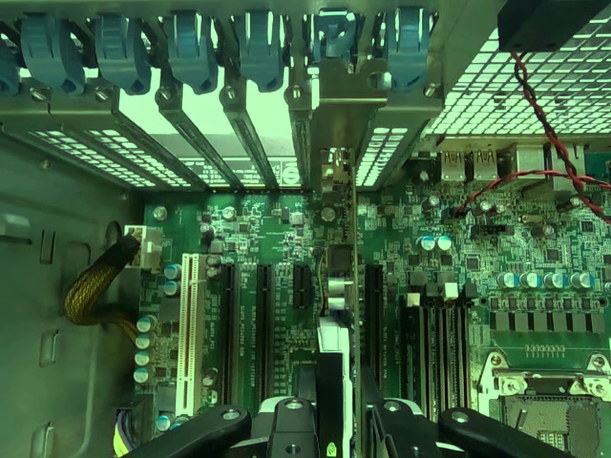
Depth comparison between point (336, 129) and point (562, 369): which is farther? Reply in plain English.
That's point (562, 369).

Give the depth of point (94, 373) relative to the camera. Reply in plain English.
7.4 inches or so.

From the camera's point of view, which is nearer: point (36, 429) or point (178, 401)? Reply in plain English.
Point (36, 429) is closer to the camera.

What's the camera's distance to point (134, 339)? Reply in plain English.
About 8.5 inches.

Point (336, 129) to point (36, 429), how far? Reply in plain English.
Somewhere around 6.6 inches.

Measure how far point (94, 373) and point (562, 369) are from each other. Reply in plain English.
The distance is about 9.9 inches.

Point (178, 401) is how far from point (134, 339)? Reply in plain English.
I get 1.8 inches.

